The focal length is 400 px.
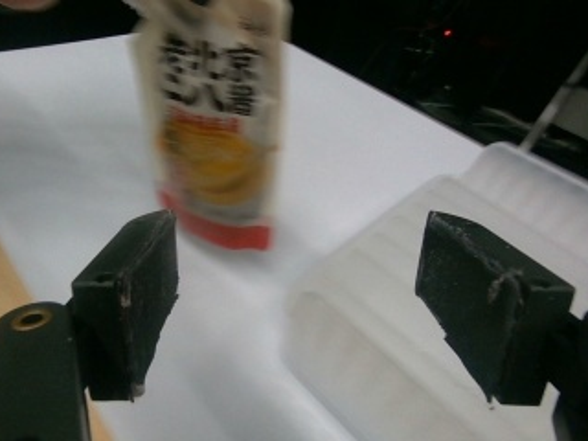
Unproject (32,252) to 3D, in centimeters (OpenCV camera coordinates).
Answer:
(-18.9, 2.3, 27.2)

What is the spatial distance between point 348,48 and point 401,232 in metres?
1.70

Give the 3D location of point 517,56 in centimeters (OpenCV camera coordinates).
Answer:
(99.4, -73.6, 187.0)

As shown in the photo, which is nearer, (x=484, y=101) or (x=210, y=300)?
(x=210, y=300)

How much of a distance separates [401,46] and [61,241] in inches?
74.13

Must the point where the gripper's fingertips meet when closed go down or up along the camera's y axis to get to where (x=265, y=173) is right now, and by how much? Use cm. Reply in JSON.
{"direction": "up", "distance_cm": 3.3}

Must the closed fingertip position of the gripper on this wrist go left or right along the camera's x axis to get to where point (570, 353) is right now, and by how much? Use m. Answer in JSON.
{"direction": "right", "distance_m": 0.045}

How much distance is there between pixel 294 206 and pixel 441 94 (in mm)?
2081

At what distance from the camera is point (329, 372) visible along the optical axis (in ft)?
0.69

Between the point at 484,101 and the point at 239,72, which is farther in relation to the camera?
the point at 484,101

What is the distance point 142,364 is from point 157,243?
2.4cm

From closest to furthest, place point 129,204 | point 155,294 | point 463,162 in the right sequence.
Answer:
point 155,294 < point 129,204 < point 463,162

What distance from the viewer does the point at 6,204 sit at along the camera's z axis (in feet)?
0.98

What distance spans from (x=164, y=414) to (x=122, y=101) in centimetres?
35.3

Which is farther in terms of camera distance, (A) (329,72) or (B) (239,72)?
(A) (329,72)

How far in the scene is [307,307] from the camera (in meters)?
0.19

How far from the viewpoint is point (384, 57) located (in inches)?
72.25

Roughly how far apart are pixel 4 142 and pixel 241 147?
0.922 feet

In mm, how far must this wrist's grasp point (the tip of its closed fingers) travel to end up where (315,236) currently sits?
230

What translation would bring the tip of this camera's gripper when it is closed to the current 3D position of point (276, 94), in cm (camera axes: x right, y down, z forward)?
(-0.8, -6.9, 8.6)

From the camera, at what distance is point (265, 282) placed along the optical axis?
0.973 ft

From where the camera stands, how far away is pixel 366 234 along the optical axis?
0.27 metres

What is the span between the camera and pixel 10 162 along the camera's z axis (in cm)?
33.5

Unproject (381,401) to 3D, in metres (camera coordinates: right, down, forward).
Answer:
(0.040, 0.084, 0.189)

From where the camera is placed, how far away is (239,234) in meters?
0.25

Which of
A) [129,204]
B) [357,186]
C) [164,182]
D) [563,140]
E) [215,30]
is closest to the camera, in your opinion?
[215,30]

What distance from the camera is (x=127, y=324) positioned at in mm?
67
